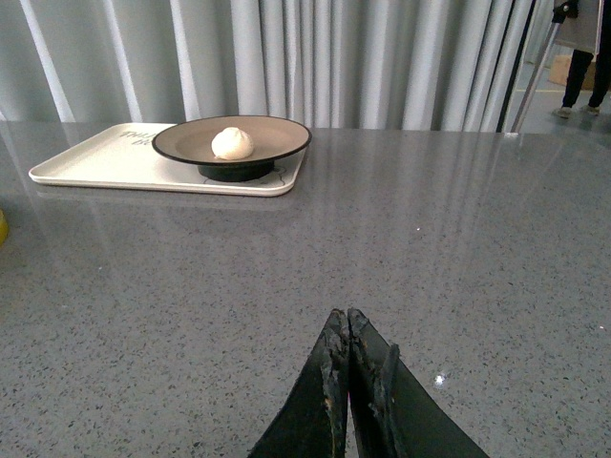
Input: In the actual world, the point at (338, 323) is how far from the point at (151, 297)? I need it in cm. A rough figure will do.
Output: 28
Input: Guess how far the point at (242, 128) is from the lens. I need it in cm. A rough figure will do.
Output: 65
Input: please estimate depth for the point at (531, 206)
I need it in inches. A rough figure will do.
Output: 19
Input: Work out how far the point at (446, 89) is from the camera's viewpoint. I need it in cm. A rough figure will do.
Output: 74
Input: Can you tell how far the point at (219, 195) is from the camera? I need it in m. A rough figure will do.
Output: 0.50
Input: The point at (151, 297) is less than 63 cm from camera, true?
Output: Yes.
